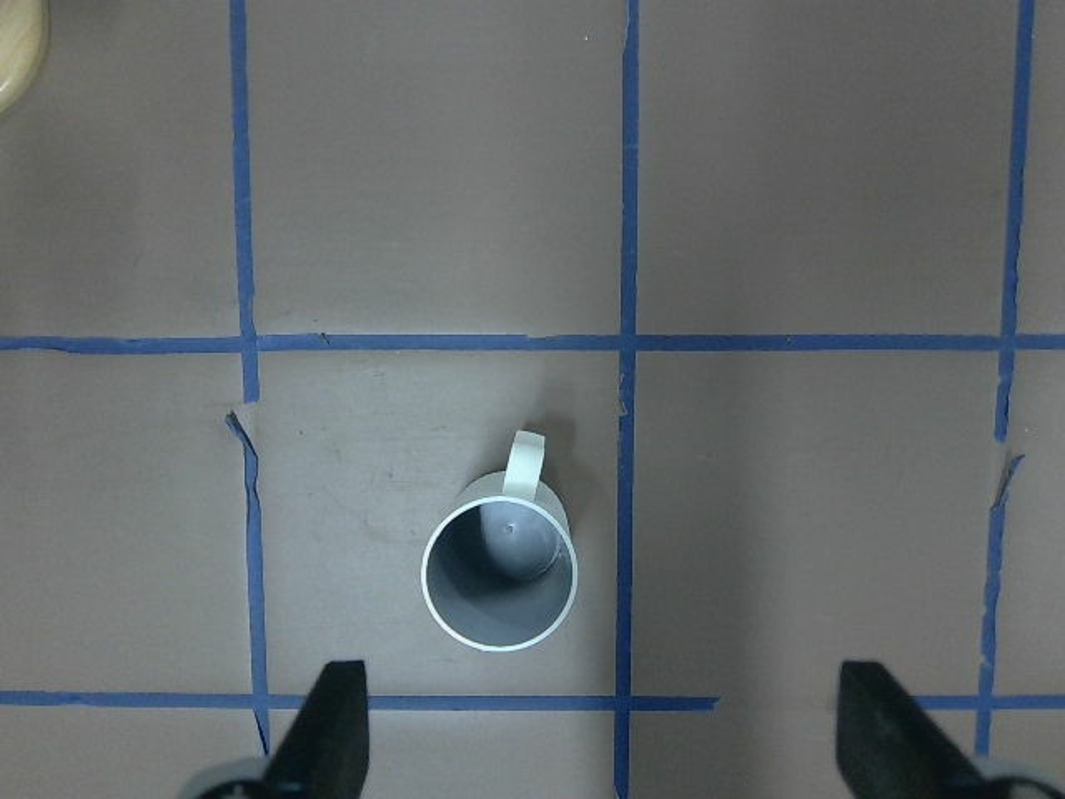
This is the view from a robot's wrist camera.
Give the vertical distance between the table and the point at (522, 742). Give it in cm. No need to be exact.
0cm
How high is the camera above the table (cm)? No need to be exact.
49cm
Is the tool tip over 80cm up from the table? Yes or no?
no
